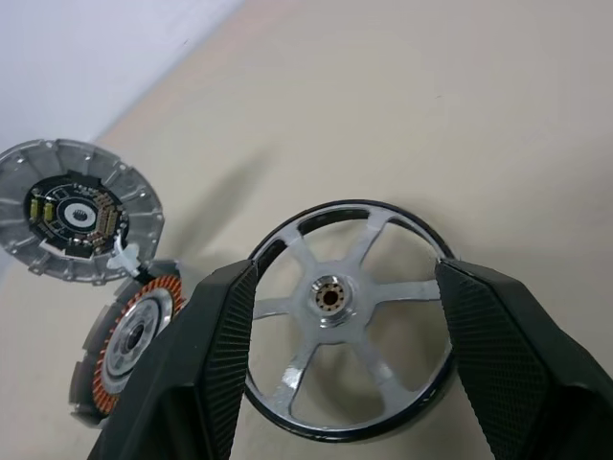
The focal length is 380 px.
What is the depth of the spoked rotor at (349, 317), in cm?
12.6
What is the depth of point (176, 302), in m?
0.203
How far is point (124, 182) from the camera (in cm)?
20.7
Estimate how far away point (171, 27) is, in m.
0.637
